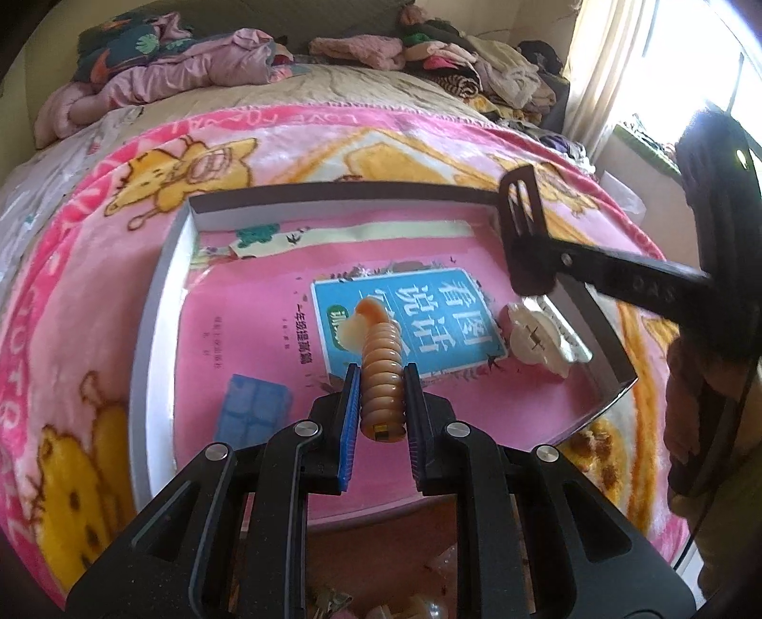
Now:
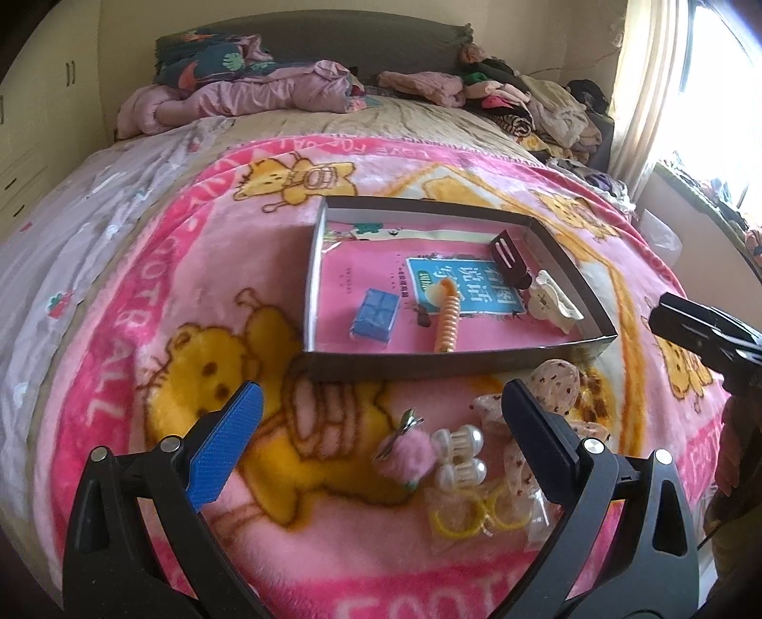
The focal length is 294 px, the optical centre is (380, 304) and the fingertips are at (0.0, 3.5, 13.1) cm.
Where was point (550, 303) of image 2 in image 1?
[547, 341]
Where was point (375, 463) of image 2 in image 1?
out of view
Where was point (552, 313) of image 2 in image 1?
[549, 355]
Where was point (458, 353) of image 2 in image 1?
[398, 500]
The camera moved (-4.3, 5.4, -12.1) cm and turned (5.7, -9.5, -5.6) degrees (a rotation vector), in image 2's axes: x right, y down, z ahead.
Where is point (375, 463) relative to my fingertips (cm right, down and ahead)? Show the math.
Match in image 1: out of view, so can't triangulate
Estimated depth ≈ 16.0 cm
Right of the camera ≈ -0.3 cm
Down from the camera ≈ 9.7 cm
From the fingertips = (right, down, depth) - fingertips = (-0.3, 9.7, 16.0) - (0.0, 3.5, 13.1) = (-0.3, 6.2, 2.9) cm
Is that point where the fingertips would close? no
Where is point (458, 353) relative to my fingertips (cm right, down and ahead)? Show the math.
Match in image 1: (398, 500)
Lens distortion: too large to triangulate
Estimated depth ≈ 19.9 cm
Right of the camera ≈ 5.5 cm
Down from the camera ≈ 3.4 cm
From the fingertips = (right, down, depth) - fingertips = (5.5, 3.4, 19.9) - (0.0, 3.5, 13.1) = (5.5, -0.1, 6.8) cm
Is that point where the fingertips would close? no
